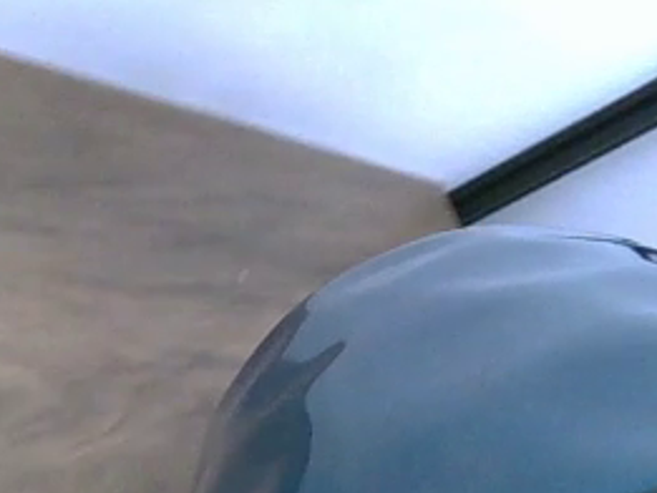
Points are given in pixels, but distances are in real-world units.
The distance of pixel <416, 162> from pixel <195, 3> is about 35 cm.
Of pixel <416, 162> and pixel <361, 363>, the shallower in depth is pixel <361, 363>.
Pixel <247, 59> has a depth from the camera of 59 cm.
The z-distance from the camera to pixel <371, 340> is 11 cm.
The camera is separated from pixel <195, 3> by 51 cm.
